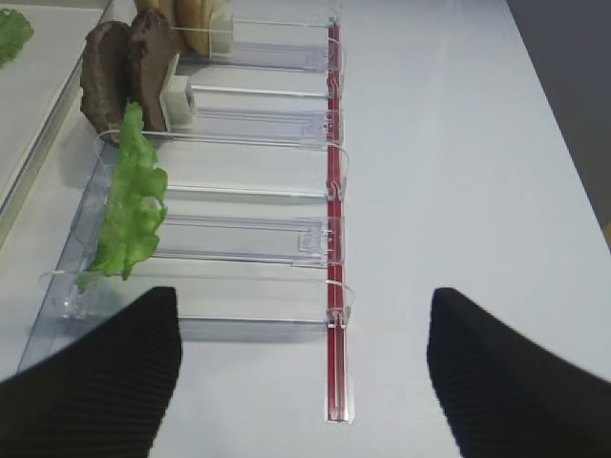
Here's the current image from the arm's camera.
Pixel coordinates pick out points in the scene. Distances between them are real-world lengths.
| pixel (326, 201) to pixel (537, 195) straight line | 17.2 cm |
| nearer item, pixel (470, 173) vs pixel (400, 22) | Pixel (470, 173) |
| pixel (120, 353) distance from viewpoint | 8.7 cm |
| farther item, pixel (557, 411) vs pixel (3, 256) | Pixel (3, 256) |
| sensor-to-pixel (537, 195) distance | 37.8 cm |
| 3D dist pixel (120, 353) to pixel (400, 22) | 50.6 cm |
